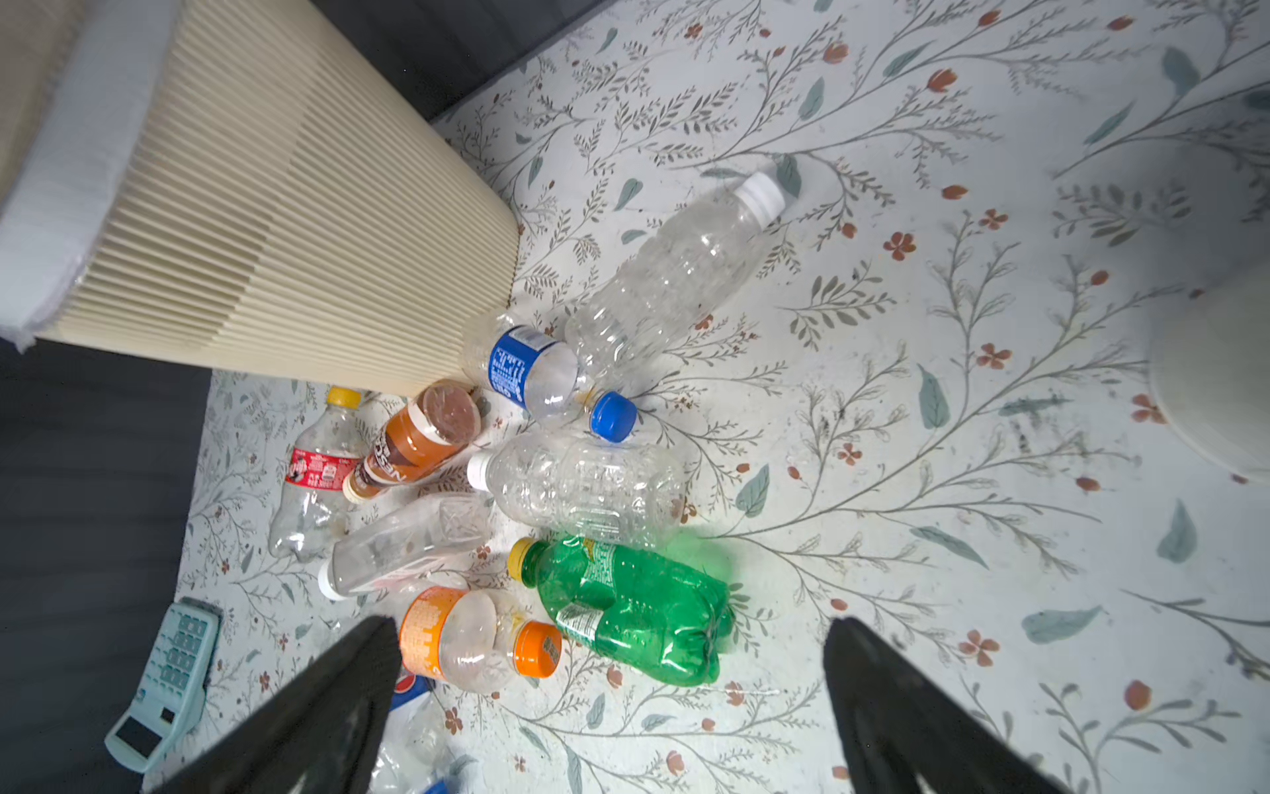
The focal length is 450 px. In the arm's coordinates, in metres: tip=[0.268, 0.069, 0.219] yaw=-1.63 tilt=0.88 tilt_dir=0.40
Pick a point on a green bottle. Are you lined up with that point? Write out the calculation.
Green bottle: at (645, 610)
Going straight down, the gripper lands at: (768, 568)
Offset right in the picture ≈ -0.064 m
Offset up in the picture ≈ -0.021 m
Picture right, in the arm's axes = (cos(yaw), sin(yaw)) = (cos(-1.63), sin(-1.63)) = (-0.059, -0.998)
Picture up, in the arm's axes = (-sin(yaw), cos(yaw)) = (0.998, -0.059)
Move = offset right · picture right + offset up · picture up = -0.064 · (-0.059, -0.998) + (-0.021) · (0.998, -0.059) = (-0.017, 0.065) m
Goal = tip + move = (0.268, 0.069) + (-0.017, 0.065) = (0.251, 0.134) m
Distance to move = √((-0.017)² + 0.065²) = 0.067 m
Lined up (within 0.02 m)? 0.067 ≥ 0.02, so no
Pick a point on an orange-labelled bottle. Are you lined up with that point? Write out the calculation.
Orange-labelled bottle: at (434, 425)
Going straight down, the gripper lands at: (768, 568)
Offset right in the picture ≈ -0.234 m
Offset up in the picture ≈ 0.096 m
Picture right, in the arm's axes = (cos(yaw), sin(yaw)) = (cos(-1.63), sin(-1.63)) = (-0.059, -0.998)
Picture up, in the arm's axes = (-sin(yaw), cos(yaw)) = (0.998, -0.059)
Move = offset right · picture right + offset up · picture up = -0.234 · (-0.059, -0.998) + 0.096 · (0.998, -0.059) = (0.110, 0.228) m
Goal = tip + move = (0.268, 0.069) + (0.110, 0.228) = (0.378, 0.297) m
Distance to move = √(0.110² + 0.228²) = 0.253 m
Lined up (within 0.02 m)? 0.253 ≥ 0.02, so no
